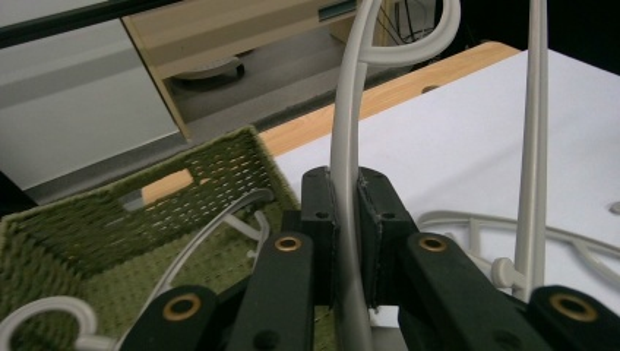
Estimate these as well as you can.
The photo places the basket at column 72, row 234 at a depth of 0.34 m.
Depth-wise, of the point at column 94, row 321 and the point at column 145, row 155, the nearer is the point at column 94, row 321.
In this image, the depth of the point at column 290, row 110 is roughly 1.61 m.
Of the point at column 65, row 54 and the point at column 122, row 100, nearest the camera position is the point at column 65, row 54.
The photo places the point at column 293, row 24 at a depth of 1.46 m.
